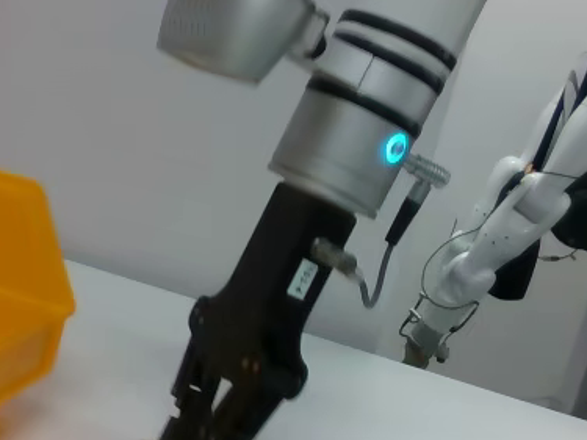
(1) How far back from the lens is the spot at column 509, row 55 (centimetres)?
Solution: around 245.6 cm
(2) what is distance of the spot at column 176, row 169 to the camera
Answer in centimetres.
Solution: around 80.5 cm
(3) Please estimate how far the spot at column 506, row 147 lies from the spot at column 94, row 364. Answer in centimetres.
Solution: around 201.0 cm
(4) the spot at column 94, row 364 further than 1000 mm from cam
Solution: no
